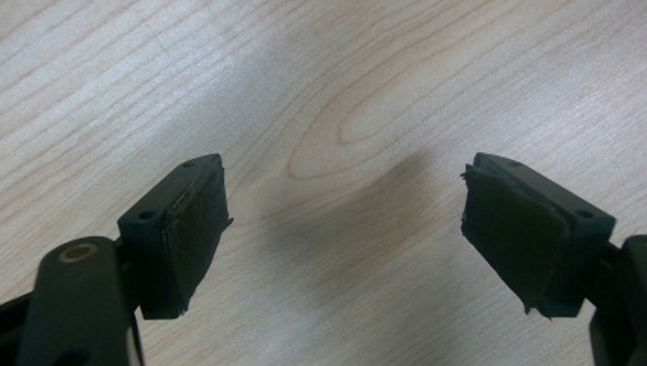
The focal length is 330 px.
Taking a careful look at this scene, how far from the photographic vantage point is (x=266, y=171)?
0.394ft

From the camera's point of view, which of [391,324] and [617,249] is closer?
[617,249]

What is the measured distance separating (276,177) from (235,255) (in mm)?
33

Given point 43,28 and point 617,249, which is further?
point 43,28

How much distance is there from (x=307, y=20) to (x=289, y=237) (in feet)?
0.254

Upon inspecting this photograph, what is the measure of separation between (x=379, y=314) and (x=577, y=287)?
0.223ft

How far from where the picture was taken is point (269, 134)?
119 millimetres

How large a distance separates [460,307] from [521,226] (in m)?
0.057

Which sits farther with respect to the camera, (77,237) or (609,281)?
(77,237)

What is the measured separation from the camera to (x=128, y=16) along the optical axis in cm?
11.7

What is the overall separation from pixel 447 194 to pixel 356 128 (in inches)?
1.59

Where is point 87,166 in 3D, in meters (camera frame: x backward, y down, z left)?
(-0.122, -0.006, 0.088)

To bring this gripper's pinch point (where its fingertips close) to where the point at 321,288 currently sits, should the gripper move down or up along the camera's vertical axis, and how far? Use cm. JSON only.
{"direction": "down", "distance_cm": 4.4}

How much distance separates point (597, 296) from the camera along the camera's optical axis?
67mm

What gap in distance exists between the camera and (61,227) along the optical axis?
124mm

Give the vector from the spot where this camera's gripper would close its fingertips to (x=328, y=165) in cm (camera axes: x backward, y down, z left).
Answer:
(-1.1, -0.2, 0.3)

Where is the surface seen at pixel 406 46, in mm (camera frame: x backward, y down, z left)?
(-115, -48, -29)

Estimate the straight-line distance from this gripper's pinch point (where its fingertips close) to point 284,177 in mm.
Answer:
23

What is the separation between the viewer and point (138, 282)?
0.235 feet

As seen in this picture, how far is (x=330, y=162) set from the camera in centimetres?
11.9

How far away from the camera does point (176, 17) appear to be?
0.383ft

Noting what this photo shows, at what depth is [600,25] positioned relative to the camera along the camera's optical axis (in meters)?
0.112

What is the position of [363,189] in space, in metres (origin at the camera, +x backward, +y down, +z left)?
(-0.119, 0.002, -0.014)

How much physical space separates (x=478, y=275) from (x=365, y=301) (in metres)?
0.042

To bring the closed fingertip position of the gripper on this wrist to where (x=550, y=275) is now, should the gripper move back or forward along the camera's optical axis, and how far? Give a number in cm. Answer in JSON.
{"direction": "back", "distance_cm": 3.8}
